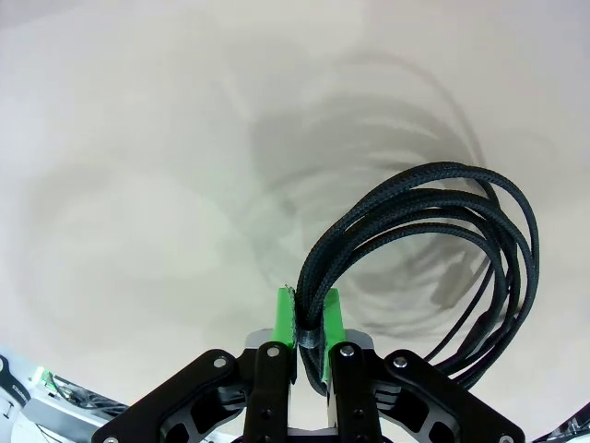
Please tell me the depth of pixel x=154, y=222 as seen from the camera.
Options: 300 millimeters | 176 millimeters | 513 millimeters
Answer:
176 millimeters
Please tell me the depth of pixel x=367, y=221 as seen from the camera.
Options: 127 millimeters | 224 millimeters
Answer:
127 millimeters
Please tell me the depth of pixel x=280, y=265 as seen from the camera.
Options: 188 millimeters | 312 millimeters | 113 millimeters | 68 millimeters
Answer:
188 millimeters
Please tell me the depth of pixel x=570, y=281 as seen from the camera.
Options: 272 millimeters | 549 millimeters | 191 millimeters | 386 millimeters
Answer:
191 millimeters
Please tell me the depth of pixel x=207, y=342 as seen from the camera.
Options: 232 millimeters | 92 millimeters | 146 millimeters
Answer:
232 millimeters
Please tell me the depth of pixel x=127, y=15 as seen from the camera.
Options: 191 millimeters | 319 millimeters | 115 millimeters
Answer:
115 millimeters
